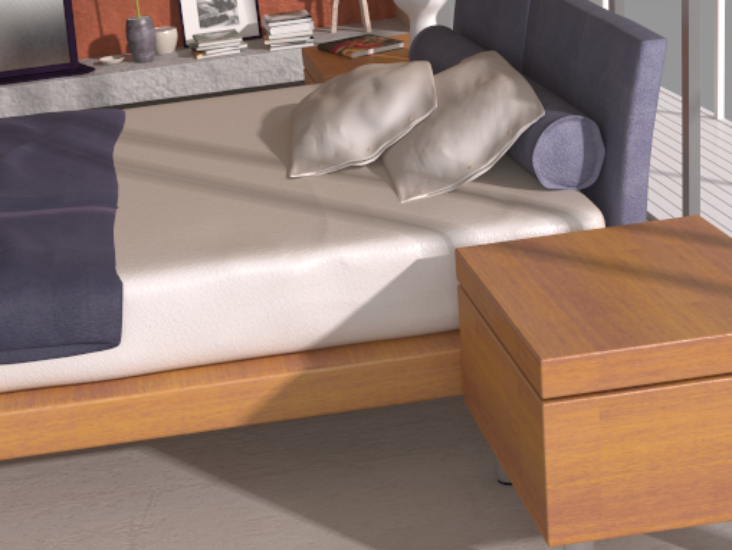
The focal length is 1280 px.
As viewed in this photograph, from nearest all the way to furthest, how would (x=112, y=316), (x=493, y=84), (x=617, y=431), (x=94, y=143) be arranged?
(x=617, y=431)
(x=112, y=316)
(x=493, y=84)
(x=94, y=143)

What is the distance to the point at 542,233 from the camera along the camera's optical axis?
3.03 m

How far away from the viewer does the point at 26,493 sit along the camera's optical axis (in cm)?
314

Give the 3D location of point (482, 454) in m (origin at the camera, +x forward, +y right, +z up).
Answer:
(3.17, 0.28, -0.43)

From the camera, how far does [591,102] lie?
3289mm

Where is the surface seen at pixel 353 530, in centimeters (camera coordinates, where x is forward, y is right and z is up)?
(289, -3, -57)

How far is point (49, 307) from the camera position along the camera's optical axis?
2.84 meters

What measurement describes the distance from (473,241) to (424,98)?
0.66 metres

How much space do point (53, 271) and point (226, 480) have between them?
2.21 ft

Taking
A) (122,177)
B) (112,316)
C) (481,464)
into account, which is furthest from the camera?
(122,177)

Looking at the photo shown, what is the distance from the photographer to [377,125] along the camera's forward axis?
11.7 ft

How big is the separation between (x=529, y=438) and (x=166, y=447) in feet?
3.89

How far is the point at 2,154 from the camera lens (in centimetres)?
382

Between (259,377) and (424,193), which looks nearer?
(259,377)

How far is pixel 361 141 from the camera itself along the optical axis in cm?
357

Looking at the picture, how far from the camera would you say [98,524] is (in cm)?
297

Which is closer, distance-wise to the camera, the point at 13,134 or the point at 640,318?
the point at 640,318

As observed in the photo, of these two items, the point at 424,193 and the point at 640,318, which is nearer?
the point at 640,318

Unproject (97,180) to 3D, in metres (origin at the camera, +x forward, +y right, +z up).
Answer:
(3.61, -0.77, 0.27)

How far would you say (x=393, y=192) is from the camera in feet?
10.9

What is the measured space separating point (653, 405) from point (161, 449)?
140cm

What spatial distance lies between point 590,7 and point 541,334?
129 cm

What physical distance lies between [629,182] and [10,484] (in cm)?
170
